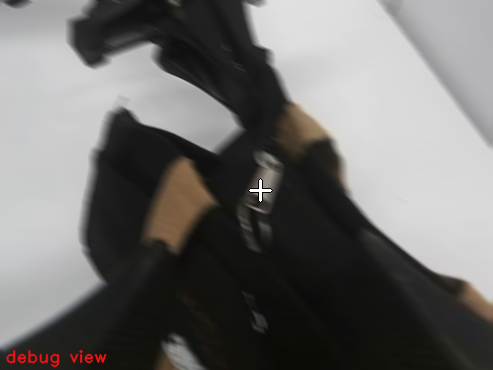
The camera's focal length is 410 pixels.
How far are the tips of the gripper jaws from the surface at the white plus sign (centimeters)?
6.8 cm
